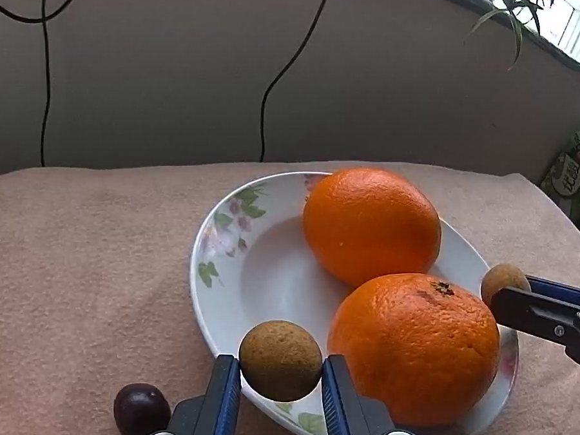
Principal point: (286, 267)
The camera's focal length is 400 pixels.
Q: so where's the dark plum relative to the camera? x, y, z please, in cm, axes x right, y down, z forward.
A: (-5.3, 5.5, 13.6)
